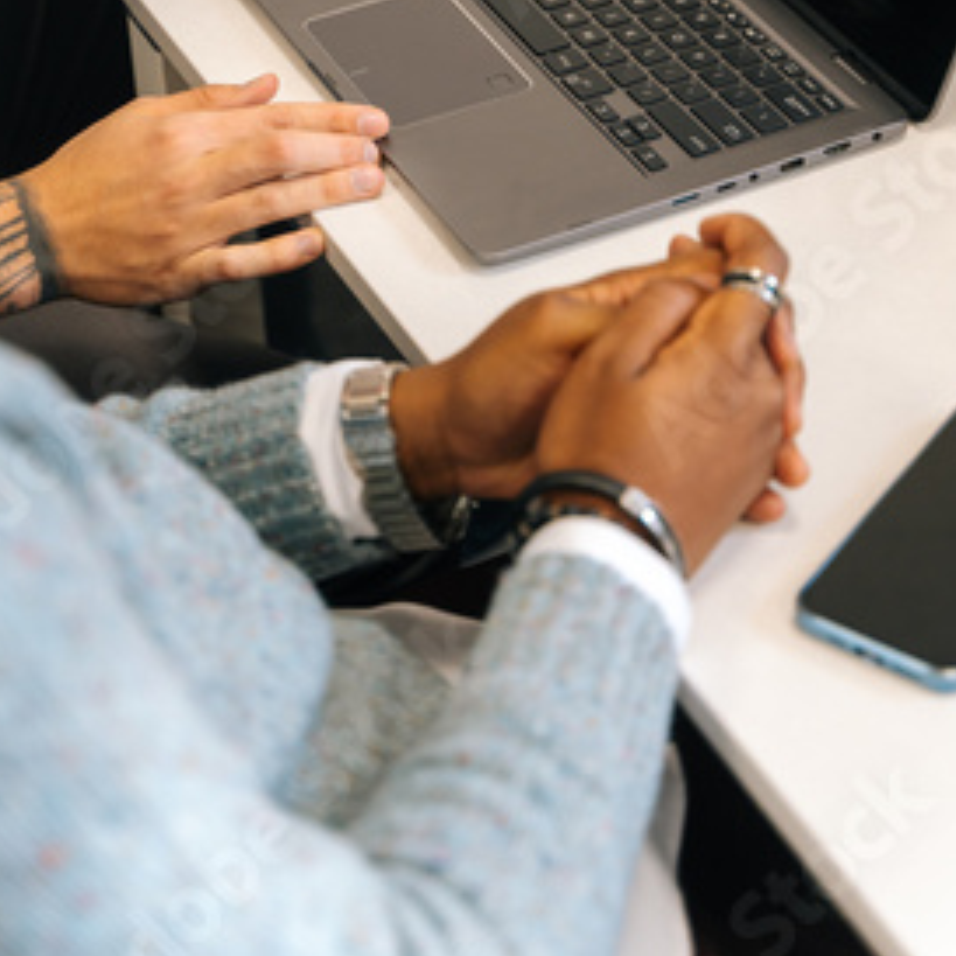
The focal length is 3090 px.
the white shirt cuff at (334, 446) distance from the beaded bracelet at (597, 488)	13.1cm
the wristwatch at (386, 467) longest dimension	7.5cm
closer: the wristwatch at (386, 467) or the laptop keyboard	the wristwatch
